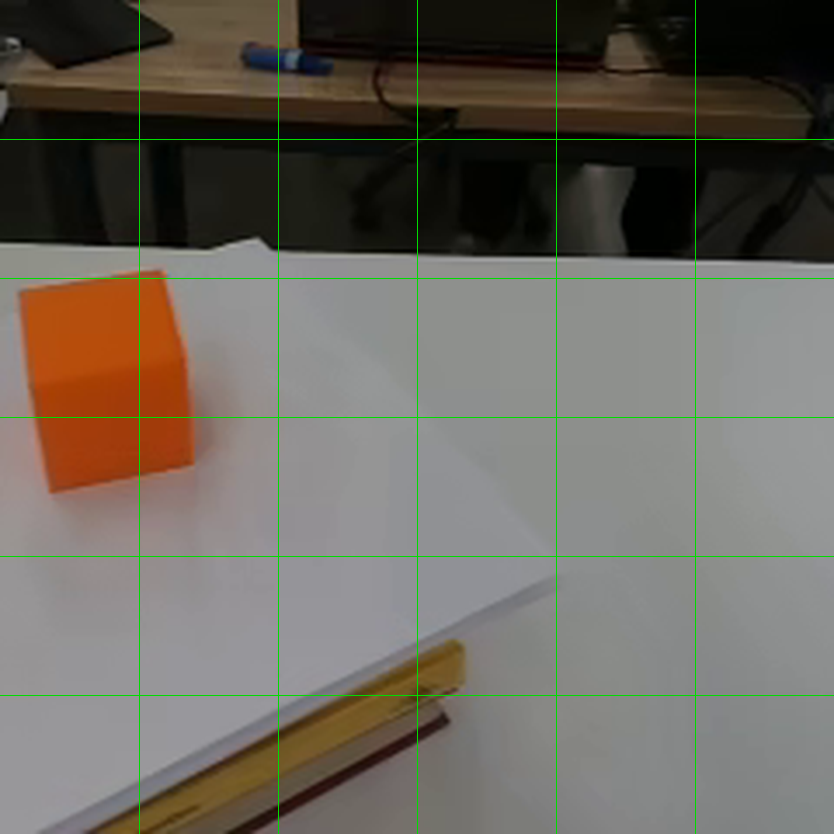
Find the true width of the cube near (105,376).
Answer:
approx. 5.0 centimetres
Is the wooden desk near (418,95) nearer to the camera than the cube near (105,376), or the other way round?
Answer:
the cube
